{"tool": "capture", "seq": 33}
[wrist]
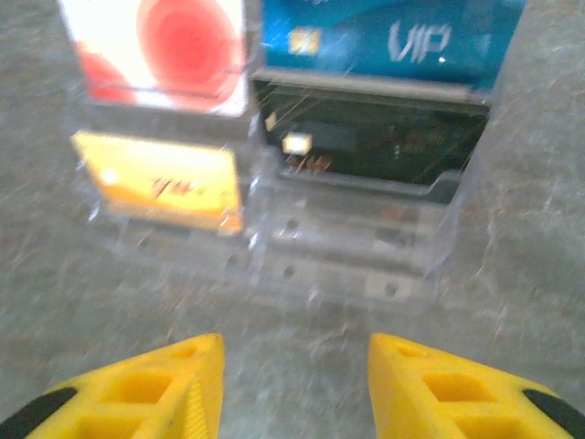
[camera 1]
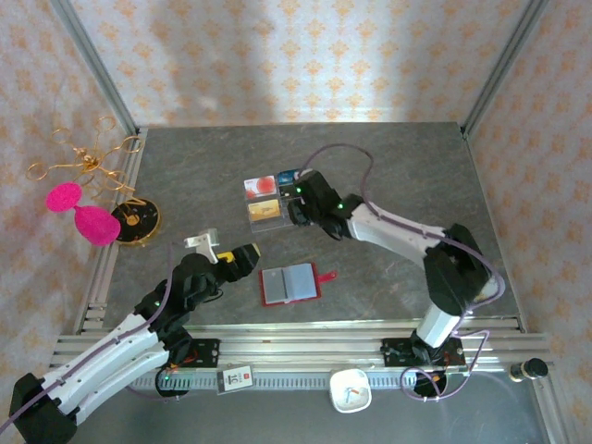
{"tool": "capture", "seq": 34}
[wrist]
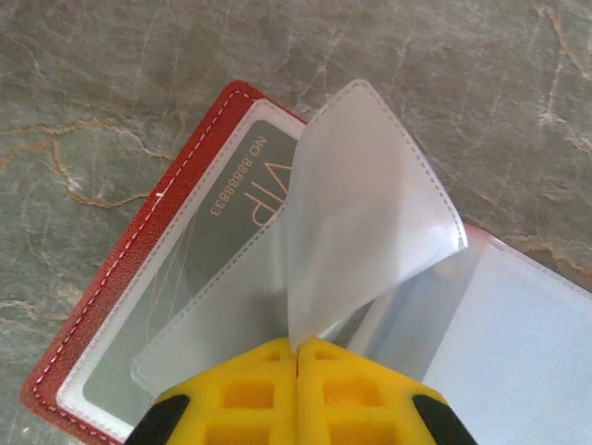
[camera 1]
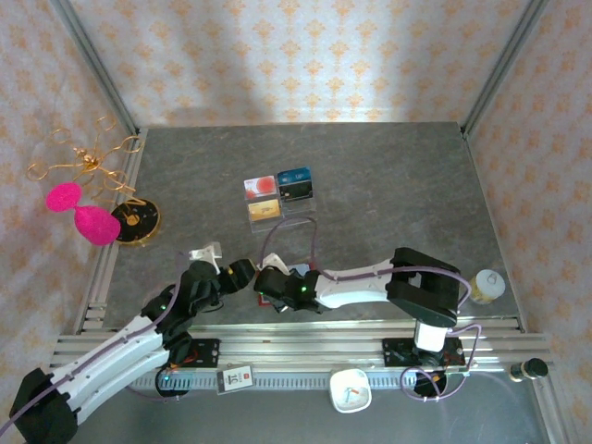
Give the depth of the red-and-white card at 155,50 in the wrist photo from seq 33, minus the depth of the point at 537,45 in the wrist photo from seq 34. 42 mm
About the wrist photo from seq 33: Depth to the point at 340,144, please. approximately 158 mm
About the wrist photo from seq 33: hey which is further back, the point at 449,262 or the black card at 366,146 the point at 449,262
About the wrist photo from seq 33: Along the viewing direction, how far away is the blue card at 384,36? approximately 133 mm
